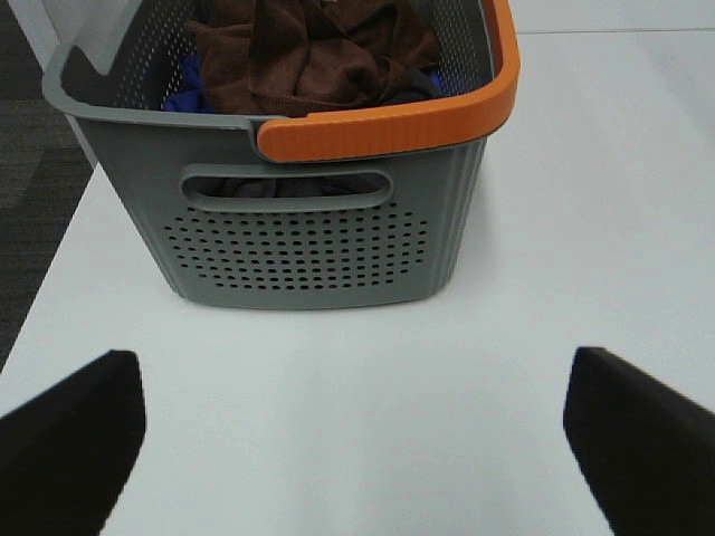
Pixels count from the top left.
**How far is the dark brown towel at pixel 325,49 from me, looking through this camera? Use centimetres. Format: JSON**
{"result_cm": 46.0}

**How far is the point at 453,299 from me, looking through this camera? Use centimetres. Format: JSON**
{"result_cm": 43.3}

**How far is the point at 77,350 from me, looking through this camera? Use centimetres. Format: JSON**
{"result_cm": 41.1}

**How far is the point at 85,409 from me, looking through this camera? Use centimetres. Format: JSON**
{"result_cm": 9.6}

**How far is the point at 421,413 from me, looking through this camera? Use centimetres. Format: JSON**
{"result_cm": 37.3}

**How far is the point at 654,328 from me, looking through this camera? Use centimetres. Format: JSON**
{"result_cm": 41.3}

